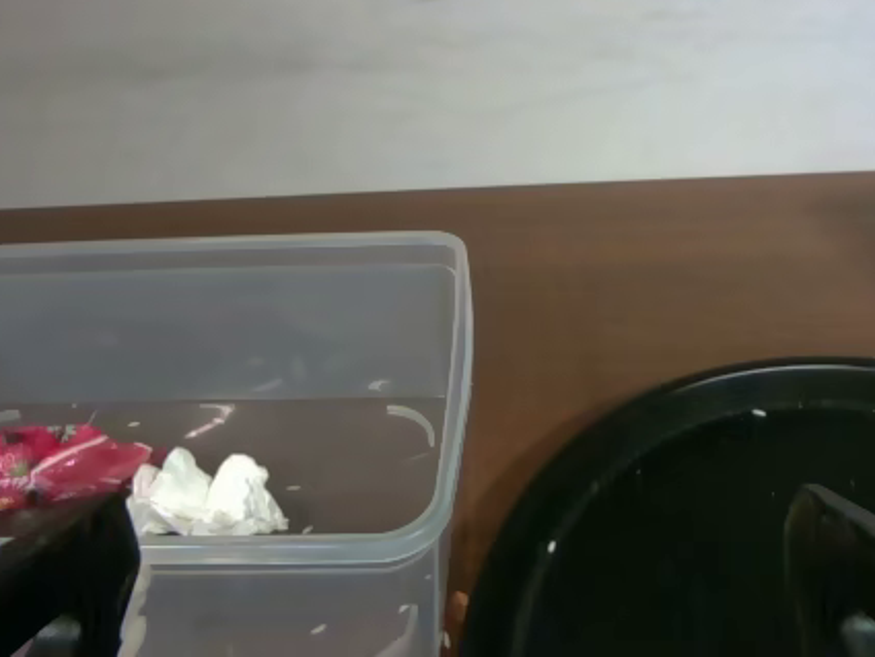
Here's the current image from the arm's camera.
> The red wrapper — how far ahead of the fingertips along the approach axis?
A. 0.18 metres
B. 0.10 metres
C. 0.33 metres
A. 0.18 metres
> Which direction, left or right, aligns the end effector with the red wrapper?
A. left
B. right
A. left
